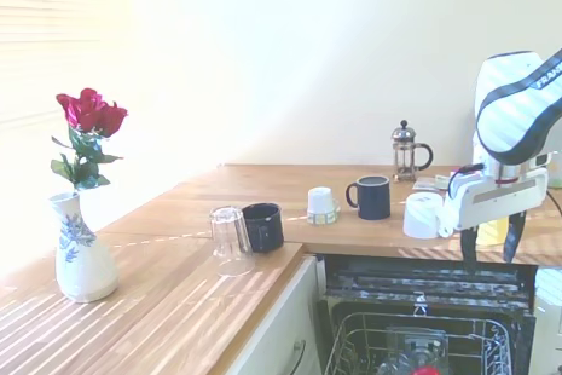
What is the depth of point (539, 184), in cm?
80.2
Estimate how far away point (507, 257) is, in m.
0.85
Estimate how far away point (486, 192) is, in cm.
75.5
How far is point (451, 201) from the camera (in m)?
0.74
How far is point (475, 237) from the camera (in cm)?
78.3
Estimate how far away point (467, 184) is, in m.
0.73
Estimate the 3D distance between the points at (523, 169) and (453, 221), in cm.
13.3
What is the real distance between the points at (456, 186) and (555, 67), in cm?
23.7
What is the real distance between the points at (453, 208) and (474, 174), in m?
0.06
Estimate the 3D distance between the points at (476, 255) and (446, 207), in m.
0.11
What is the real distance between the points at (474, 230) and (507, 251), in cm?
11.5
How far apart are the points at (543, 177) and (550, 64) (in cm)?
29.0
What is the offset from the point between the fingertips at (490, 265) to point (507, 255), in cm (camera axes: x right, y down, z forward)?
3.5, -1.6, 1.4
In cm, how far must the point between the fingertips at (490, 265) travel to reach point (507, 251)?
4.3
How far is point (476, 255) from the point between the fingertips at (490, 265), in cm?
5.7
